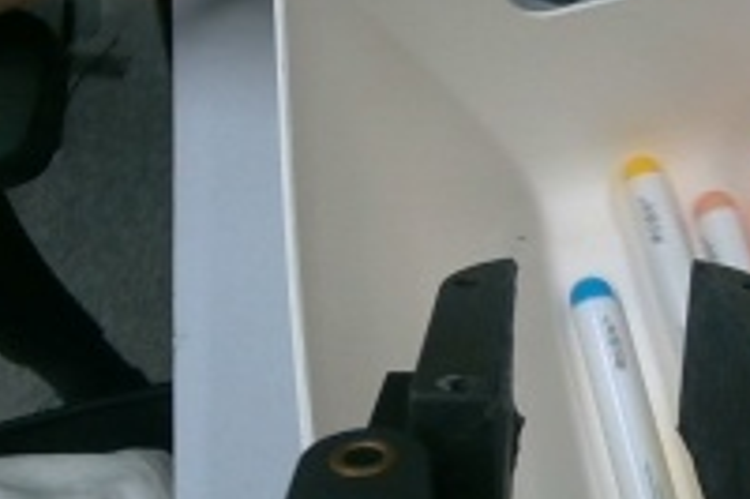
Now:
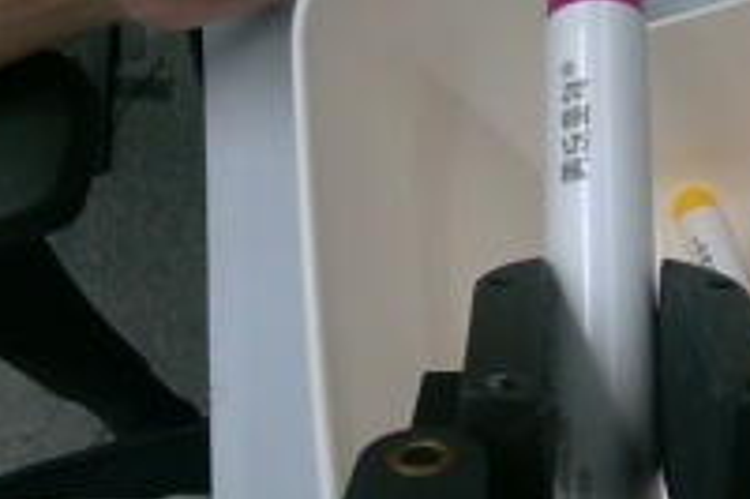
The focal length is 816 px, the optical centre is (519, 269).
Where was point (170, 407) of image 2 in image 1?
[125, 375]
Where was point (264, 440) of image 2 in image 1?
[223, 381]
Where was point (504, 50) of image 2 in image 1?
[458, 17]
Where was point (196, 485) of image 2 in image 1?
[156, 441]
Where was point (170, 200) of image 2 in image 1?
[122, 179]
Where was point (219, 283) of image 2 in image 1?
[182, 236]
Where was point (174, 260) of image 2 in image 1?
[124, 240]
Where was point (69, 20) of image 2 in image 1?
out of view
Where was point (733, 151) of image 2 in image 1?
[664, 124]
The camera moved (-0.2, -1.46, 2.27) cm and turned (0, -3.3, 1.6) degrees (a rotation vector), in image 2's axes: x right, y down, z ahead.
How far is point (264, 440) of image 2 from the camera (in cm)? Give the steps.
Match in image 1: (223, 381)
Lens distortion: small
With the camera's turn undone = (223, 381) rotated by (0, 3.3, -1.6) degrees = (278, 386)
Shift in y = 386 - 440 = -54 px
Pixels from centre = 386 - 269 = 117 px
Depth = (focal length * move down - pixels from centre * move ahead) / shift = (816 * (-1.46) - 117 * 2.27) / (-54) = (-1191.36 - 265.59) / (-54) = -1456.95 / (-54) = 27.0 cm
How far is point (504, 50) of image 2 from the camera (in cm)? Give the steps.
Match in image 1: (458, 17)
Lens distortion: small
With the camera's turn undone = (458, 17) rotated by (0, 3.3, -1.6) degrees = (498, 19)
Shift in y = 19 - 50 = -31 px
Pixels from centre = 19 - 269 = -250 px
Depth = (focal length * move down - pixels from centre * move ahead) / shift = (816 * (-1.46) - (-250) * 2.27) / (-31) = (-1191.36 - (-567.5)) / (-31) = -623.86 / (-31) = 20.1 cm
